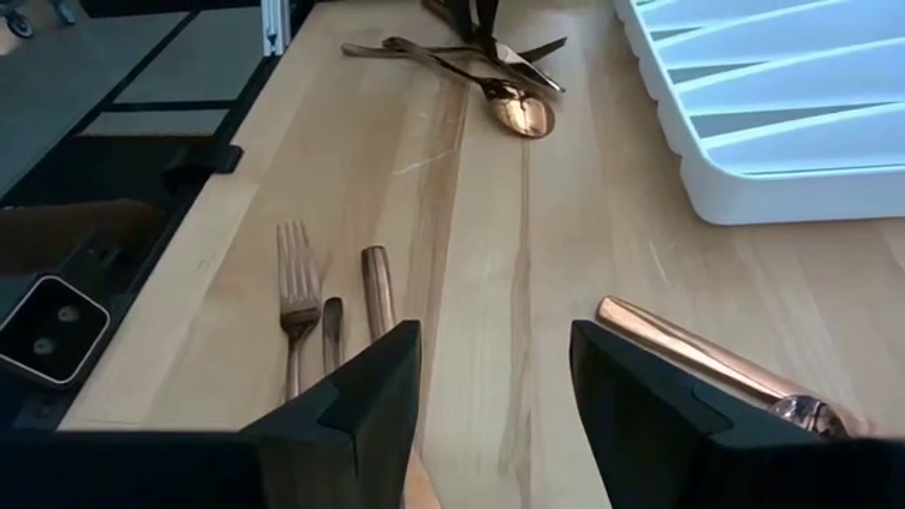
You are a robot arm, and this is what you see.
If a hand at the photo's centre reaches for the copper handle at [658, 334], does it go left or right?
right

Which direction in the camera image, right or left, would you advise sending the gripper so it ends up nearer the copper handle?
right

